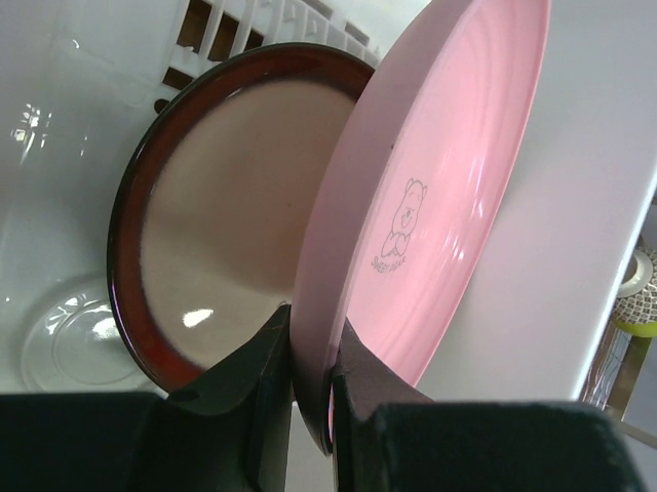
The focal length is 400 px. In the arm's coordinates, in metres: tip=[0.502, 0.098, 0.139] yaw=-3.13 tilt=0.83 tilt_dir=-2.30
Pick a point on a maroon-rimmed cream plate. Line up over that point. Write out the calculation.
Maroon-rimmed cream plate: at (221, 215)
Going straight down, the gripper lands at: (230, 265)
Error right in the picture ~ -0.005 m
Error up in the picture ~ 0.027 m
Picture right, in the arm's axes = (cos(yaw), sin(yaw)) = (cos(-3.13), sin(-3.13)) = (-1.000, -0.012)
Picture up, in the arm's axes = (-sin(yaw), cos(yaw)) = (0.012, -1.000)
Move = error right * picture right + error up * picture up = -0.005 * (-1.000, -0.012) + 0.027 * (0.012, -1.000) = (0.005, -0.027) m
New position = tip + move = (0.502, 0.098) + (0.005, -0.027) = (0.507, 0.071) m
Distance to move = sqrt(0.005**2 + (-0.027)**2) = 0.027 m
Lined up already (within 0.02 m)? 0.027 >= 0.02, so no
